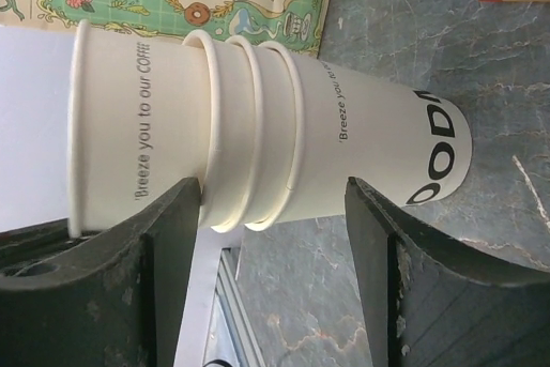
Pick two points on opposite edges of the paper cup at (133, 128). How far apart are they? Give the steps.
Physical size ≈ 4.5 cm
Edges: (69, 128), (210, 128)
Size in the image = 210 - 69 = 141 px
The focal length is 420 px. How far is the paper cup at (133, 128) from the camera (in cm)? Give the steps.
Distance from the camera = focal length × physical size / size in the image = 420 × 4.5 / 141 = 13.4 cm
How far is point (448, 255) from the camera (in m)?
0.079
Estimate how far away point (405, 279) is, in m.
0.083
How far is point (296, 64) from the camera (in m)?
0.176
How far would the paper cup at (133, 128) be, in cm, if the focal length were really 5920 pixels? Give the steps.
Distance from the camera = focal length × physical size / size in the image = 5920 × 4.5 / 141 = 188.9 cm
